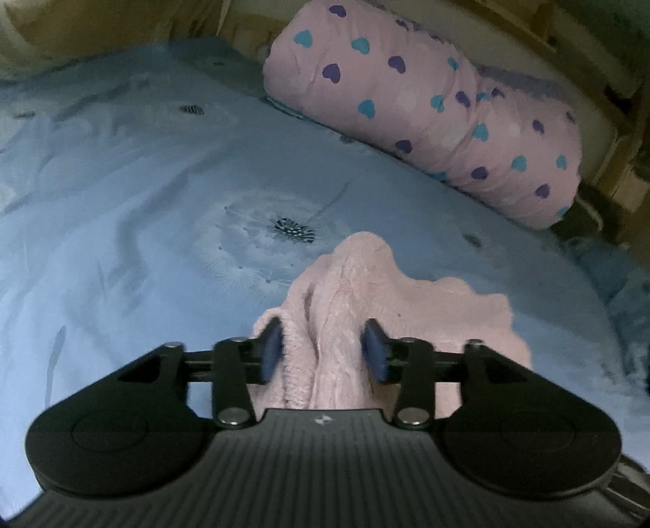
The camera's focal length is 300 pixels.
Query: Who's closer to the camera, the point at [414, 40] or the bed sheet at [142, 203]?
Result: The bed sheet at [142, 203], I think.
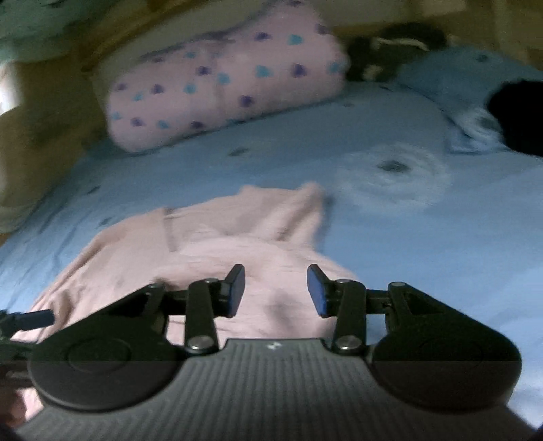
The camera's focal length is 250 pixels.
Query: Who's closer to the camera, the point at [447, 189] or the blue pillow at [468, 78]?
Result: The point at [447, 189], I think.
